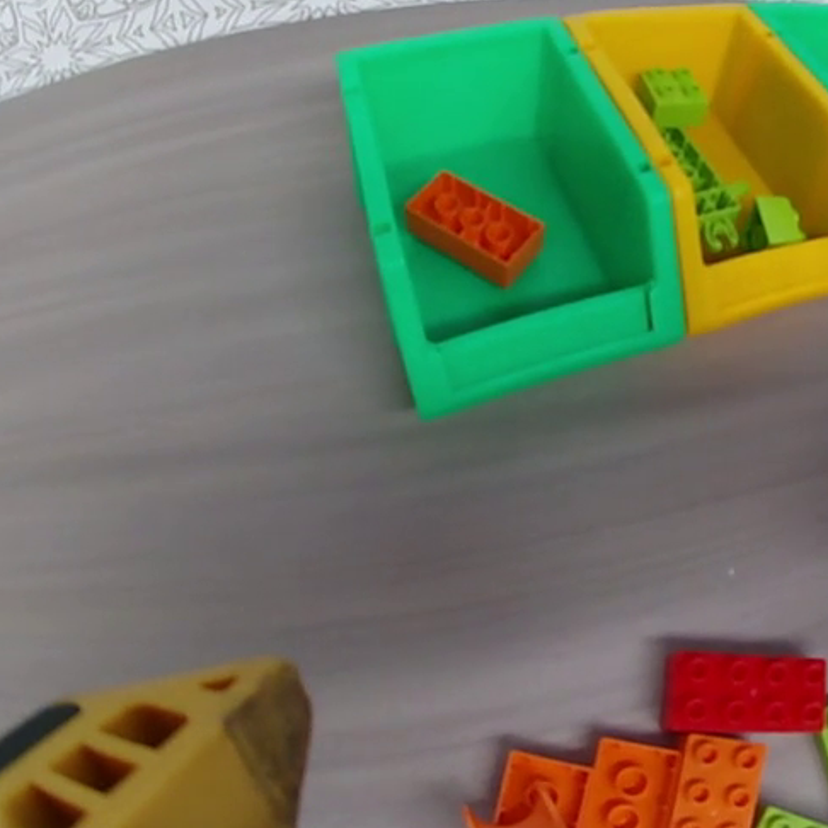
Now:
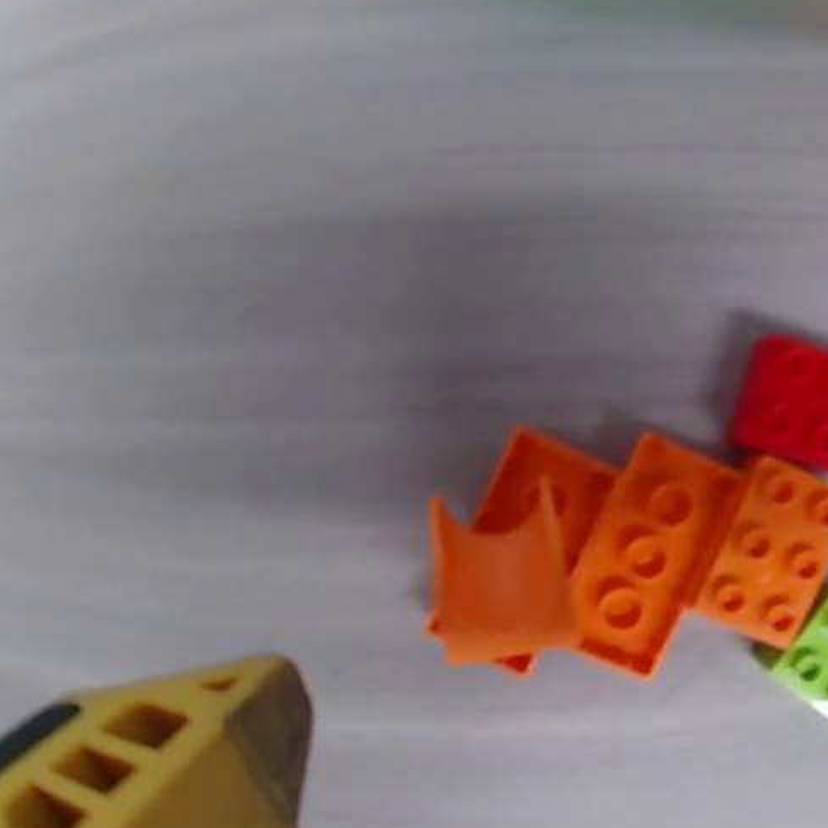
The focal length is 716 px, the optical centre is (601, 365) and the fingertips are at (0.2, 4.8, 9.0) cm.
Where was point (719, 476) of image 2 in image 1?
[662, 755]
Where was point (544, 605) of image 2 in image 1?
out of view
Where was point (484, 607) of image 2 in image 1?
out of view
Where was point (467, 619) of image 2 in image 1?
out of view
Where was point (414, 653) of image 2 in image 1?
out of view
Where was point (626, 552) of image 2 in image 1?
[608, 818]
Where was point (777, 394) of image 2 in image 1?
[690, 692]
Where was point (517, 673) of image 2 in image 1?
out of view
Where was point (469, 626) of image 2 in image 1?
out of view
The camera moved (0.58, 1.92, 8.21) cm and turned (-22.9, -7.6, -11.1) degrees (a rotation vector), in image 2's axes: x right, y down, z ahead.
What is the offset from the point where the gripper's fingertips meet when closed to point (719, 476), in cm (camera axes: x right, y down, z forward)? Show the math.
In image 1: (662, 755)
Lens distortion: too large to triangulate
Estimated depth ~ 19.5 cm
Right of the camera = (x - centre x) * depth / focal length = (719 - 601) * 19.5 / 716 = 3.2 cm
Down from the camera = (y - centre y) * depth / focal length = (476 - 365) * 19.5 / 716 = 3.0 cm
Offset = (right, down, depth) - fingertips = (3.2, 3.0, 19.5) - (0.2, 4.8, 9.0) = (3.0, -1.8, 10.5) cm
Is that point where the fingertips would close? no
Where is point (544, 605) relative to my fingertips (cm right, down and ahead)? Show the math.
In image 1: out of view, so can't triangulate
Estimated depth ~ 15.6 cm
Right of the camera ~ -1.3 cm
Down from the camera ~ 5.5 cm
Offset = (right, down, depth) - fingertips = (-1.3, 5.5, 15.6) - (0.2, 4.8, 9.0) = (-1.5, 0.7, 6.6) cm
Is that point where the fingertips would close? no
